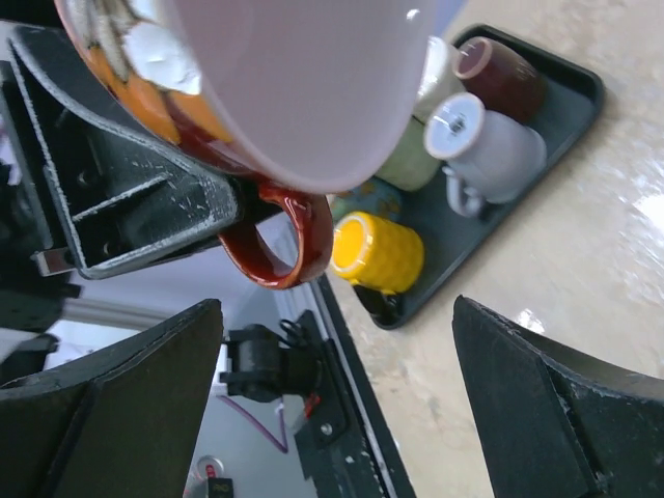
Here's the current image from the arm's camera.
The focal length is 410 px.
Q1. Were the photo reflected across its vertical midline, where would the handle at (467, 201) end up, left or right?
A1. left

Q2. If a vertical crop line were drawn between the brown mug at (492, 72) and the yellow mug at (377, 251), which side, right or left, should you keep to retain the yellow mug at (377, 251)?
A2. left

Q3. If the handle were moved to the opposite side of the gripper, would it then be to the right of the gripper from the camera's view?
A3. no

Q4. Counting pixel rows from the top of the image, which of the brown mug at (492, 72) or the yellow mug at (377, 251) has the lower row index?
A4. the brown mug

